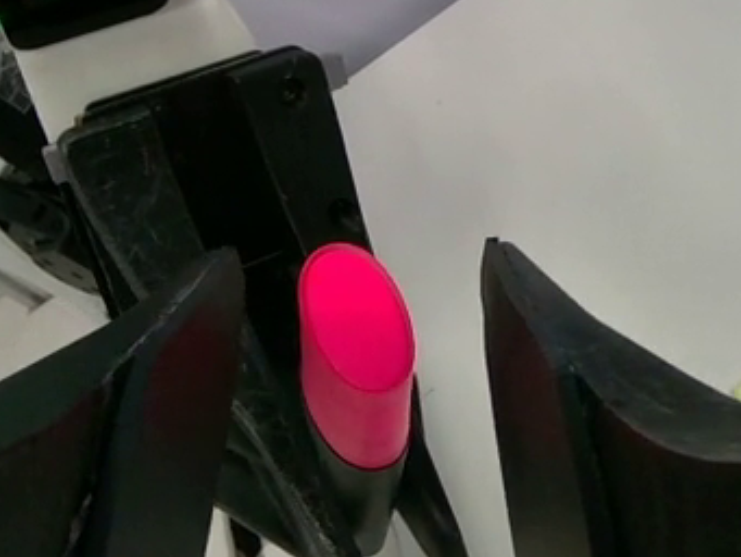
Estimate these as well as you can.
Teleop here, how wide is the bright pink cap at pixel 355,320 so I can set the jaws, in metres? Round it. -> 0.02 m.
